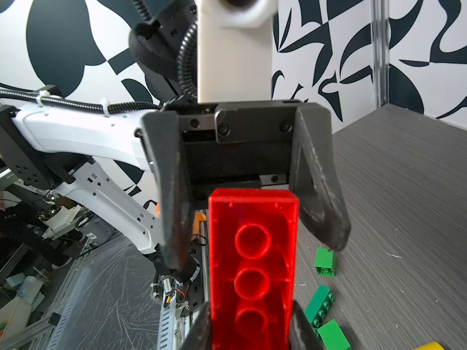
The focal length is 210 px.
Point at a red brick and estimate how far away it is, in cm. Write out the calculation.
Location: (253, 274)
Edges: (210, 275), (294, 277)
Apparent size = √((294 - 210)² + (277 - 275)²) = 84 px
Real size ≈ 3.2 cm
Depth = focal length · real size / apparent size = 210 · 3.2 / 84 = 8.0 cm
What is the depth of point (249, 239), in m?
0.081
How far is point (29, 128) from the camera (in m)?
0.288
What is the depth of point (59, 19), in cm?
49.5
